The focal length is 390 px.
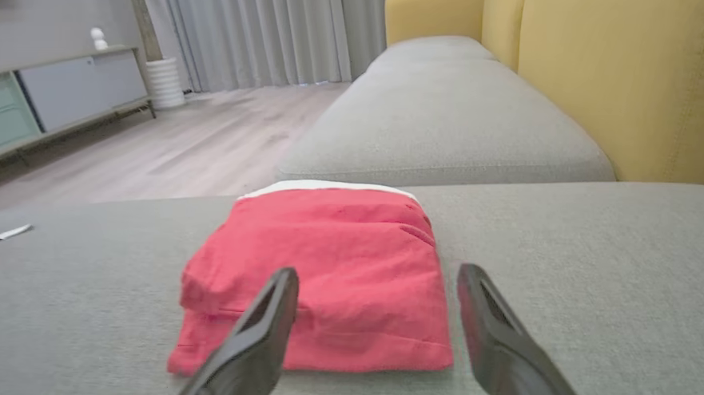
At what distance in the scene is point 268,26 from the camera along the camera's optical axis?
11.923 ft

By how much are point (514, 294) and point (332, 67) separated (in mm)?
3619

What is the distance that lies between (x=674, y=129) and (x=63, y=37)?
331.4 centimetres

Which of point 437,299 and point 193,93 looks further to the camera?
point 193,93

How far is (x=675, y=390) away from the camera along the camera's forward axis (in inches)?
6.83

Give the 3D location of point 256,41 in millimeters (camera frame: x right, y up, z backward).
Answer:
(-830, 1357, -3705)

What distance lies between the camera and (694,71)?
475 mm

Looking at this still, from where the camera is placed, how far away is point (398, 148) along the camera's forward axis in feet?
2.149

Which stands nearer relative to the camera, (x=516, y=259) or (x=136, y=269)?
(x=516, y=259)

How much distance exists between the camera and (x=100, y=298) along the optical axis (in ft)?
0.969

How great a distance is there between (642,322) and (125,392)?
301 mm

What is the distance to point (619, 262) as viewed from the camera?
272mm

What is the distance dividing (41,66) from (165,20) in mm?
1757

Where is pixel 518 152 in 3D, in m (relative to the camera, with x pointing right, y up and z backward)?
(0.260, 0.071, -0.617)

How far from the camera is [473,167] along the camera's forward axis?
61.1cm

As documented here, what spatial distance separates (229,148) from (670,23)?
1.882 meters

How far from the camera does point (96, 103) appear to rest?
8.187 ft

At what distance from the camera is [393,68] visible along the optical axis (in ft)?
4.757

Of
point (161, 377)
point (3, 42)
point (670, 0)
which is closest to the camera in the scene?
point (161, 377)

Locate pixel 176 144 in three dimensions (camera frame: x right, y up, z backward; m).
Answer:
(-0.972, 0.290, -2.289)

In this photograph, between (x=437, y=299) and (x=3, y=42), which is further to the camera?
(x=3, y=42)

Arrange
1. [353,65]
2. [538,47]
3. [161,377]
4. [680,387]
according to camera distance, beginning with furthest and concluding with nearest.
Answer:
[353,65] > [538,47] > [161,377] > [680,387]

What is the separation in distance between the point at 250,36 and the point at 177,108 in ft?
3.116
